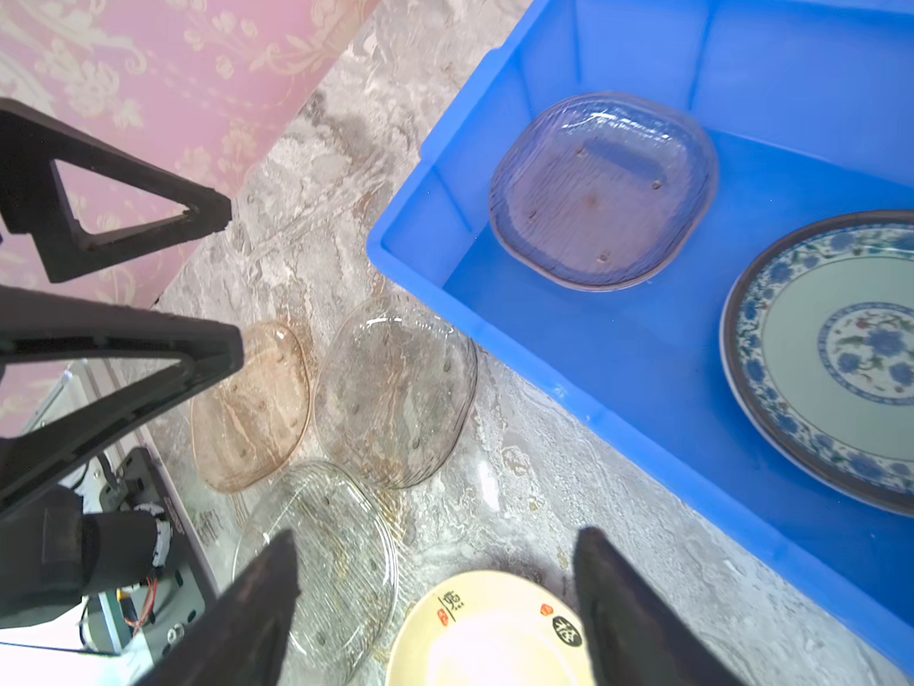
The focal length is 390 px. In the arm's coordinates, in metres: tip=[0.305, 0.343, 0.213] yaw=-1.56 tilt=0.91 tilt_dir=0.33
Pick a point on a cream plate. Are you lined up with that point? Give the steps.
Cream plate: at (487, 631)
Going straight down, the gripper lands at: (543, 519)
Offset right in the image: about -0.043 m
Offset up in the image: about -0.065 m
Image right, in the arm's axes = (cos(yaw), sin(yaw)) = (cos(-1.56), sin(-1.56)) = (0.011, -1.000)
Image up, in the arm's axes = (-sin(yaw), cos(yaw)) = (1.000, 0.011)
Move = offset right * image right + offset up * image up = -0.043 * (0.011, -1.000) + (-0.065) * (1.000, 0.011) = (-0.065, 0.042) m
Goal = tip + move = (0.305, 0.343) + (-0.065, 0.042) = (0.240, 0.385) m
Length of the move = sqrt((-0.065)^2 + 0.042^2) = 0.077 m
Lined up (within 0.02 m)? 0.077 >= 0.02, so no
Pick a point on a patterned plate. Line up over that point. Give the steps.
Patterned plate: at (857, 314)
Going straight down, the gripper lands at: (543, 519)
Offset right in the image: about 0.187 m
Offset up in the image: about 0.103 m
Image right, in the arm's axes = (cos(yaw), sin(yaw)) = (cos(-1.56), sin(-1.56)) = (0.011, -1.000)
Image up, in the arm's axes = (-sin(yaw), cos(yaw)) = (1.000, 0.011)
Move = offset right * image right + offset up * image up = 0.187 * (0.011, -1.000) + 0.103 * (1.000, 0.011) = (0.105, -0.186) m
Goal = tip + move = (0.305, 0.343) + (0.105, -0.186) = (0.410, 0.157) m
Length of the move = sqrt(0.105^2 + (-0.186)^2) = 0.214 m
Lined up to begin with (within 0.02 m)? 0.214 >= 0.02, so no
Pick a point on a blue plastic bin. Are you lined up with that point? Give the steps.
Blue plastic bin: at (834, 85)
Going straight down, the gripper lands at: (543, 519)
Offset right in the image: about 0.192 m
Offset up in the image: about 0.216 m
Image right, in the arm's axes = (cos(yaw), sin(yaw)) = (cos(-1.56), sin(-1.56)) = (0.011, -1.000)
Image up, in the arm's axes = (-sin(yaw), cos(yaw)) = (1.000, 0.011)
Move = offset right * image right + offset up * image up = 0.192 * (0.011, -1.000) + 0.216 * (1.000, 0.011) = (0.218, -0.190) m
Goal = tip + move = (0.305, 0.343) + (0.218, -0.190) = (0.523, 0.153) m
Length of the move = sqrt(0.218^2 + (-0.190)^2) = 0.289 m
Lined up (within 0.02 m)? 0.289 >= 0.02, so no
